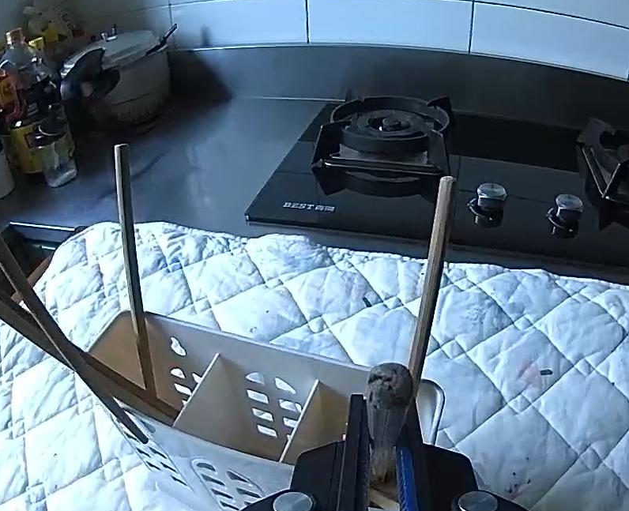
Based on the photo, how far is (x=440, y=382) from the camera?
39.5cm

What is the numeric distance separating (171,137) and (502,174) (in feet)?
2.02

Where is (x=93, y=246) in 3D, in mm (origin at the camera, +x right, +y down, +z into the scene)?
(-294, -15, 601)

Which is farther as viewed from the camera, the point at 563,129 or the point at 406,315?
the point at 563,129

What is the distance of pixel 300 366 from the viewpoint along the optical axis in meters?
0.26

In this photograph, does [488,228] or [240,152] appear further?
[240,152]

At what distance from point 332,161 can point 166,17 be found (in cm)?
62.1

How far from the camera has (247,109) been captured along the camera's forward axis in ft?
3.24

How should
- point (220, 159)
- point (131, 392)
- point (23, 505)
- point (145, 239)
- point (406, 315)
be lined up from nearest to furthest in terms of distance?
point (131, 392)
point (23, 505)
point (406, 315)
point (145, 239)
point (220, 159)

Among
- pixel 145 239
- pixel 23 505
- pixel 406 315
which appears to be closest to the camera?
pixel 23 505

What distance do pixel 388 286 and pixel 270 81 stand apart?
0.68 metres

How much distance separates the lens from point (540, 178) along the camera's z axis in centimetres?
70.3

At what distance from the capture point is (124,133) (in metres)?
0.96

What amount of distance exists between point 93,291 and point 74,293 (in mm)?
27

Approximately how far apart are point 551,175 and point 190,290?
0.57 metres

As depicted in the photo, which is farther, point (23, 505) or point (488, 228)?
point (488, 228)

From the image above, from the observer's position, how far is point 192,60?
40.23 inches

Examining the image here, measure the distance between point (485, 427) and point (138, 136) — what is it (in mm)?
859

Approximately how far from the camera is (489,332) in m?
0.43

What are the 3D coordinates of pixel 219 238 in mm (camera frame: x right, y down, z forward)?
(-117, -22, 591)

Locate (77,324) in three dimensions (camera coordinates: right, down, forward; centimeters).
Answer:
(-26.4, 7.1, 48.9)

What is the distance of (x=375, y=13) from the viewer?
884mm

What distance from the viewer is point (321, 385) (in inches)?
10.10
